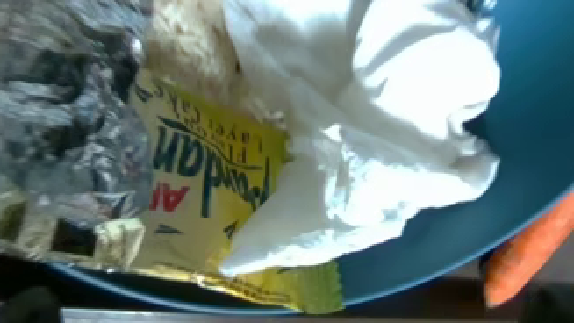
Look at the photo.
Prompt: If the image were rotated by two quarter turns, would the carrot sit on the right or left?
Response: Left.

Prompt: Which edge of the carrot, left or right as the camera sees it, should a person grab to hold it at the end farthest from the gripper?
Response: Right.

